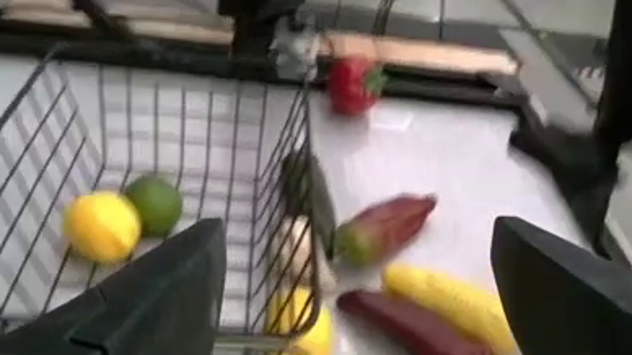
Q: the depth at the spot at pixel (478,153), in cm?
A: 64.1cm
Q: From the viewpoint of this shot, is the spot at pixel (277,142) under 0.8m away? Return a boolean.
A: True
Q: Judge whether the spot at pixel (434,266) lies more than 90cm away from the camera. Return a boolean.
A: False
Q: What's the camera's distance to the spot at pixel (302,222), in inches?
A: 18.5in
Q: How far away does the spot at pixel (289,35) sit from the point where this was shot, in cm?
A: 71.0cm
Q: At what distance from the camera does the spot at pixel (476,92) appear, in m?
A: 0.725m
